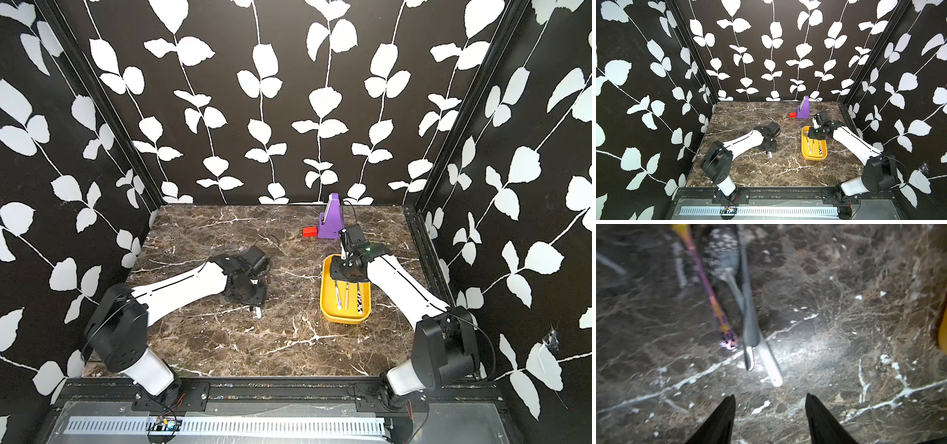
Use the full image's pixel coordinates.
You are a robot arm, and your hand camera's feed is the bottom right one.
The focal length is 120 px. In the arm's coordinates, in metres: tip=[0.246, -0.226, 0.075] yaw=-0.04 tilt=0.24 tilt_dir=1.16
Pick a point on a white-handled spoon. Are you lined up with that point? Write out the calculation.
White-handled spoon: pixel (769, 361)
Where the gripper would land: (764, 362)
Error right in the image ≈ 0.006 m
Error up in the image ≈ 0.002 m
Image right, in the arm's axes = (cos(yaw), sin(yaw)) = (cos(-0.04), sin(-0.04)) = (0.999, -0.040)
Image up, in the arm's axes = (-sin(yaw), cos(yaw)) = (0.040, 0.999)
Move = error right × image right + error up × image up = 0.006 × (0.999, -0.040) + 0.002 × (0.040, 0.999) = (0.006, 0.002) m
New position = tip + move = (0.246, -0.226) + (0.006, 0.002) = (0.252, -0.224) m
Length of the move = √(0.006² + 0.002²) = 0.006 m
Lined up (within 0.02 m)? 0.006 < 0.02, so yes
